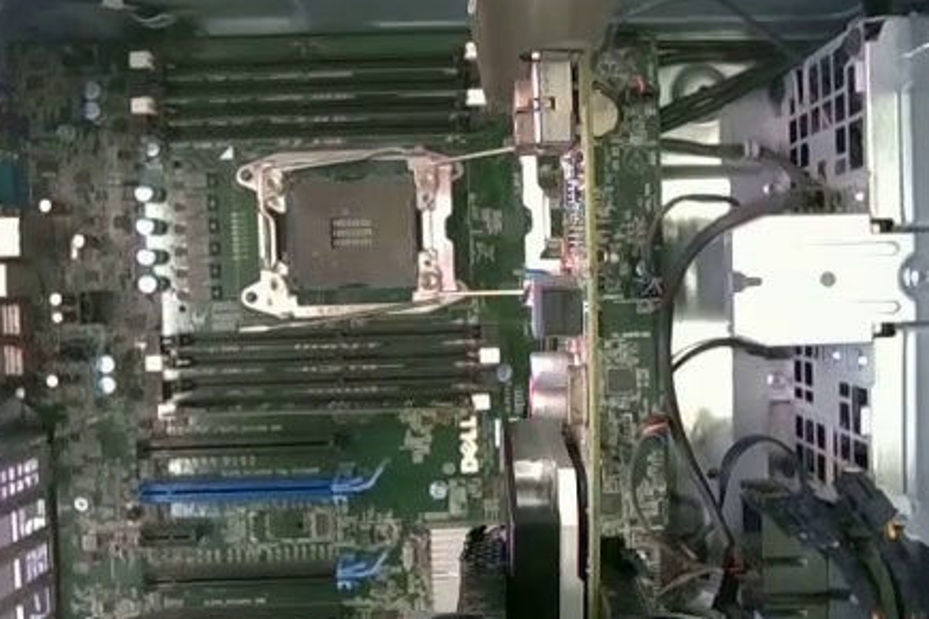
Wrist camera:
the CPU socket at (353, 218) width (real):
3 in
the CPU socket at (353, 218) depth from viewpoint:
15 in
